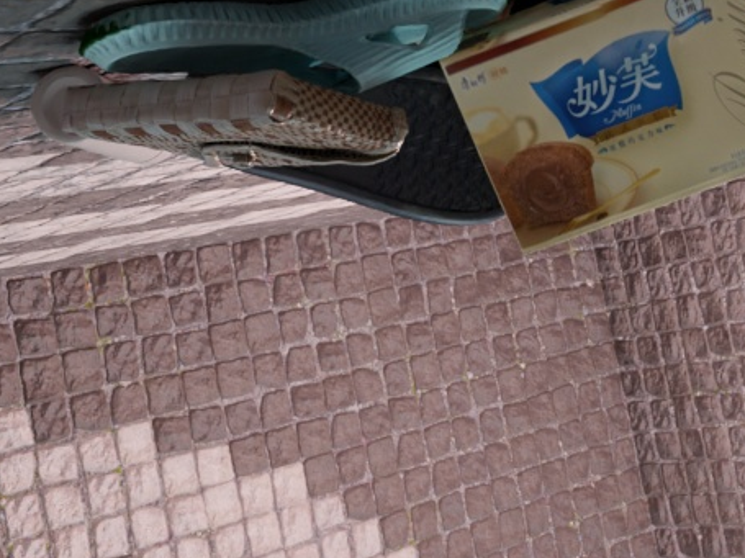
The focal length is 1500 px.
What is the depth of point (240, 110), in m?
0.895
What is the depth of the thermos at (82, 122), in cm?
110.6
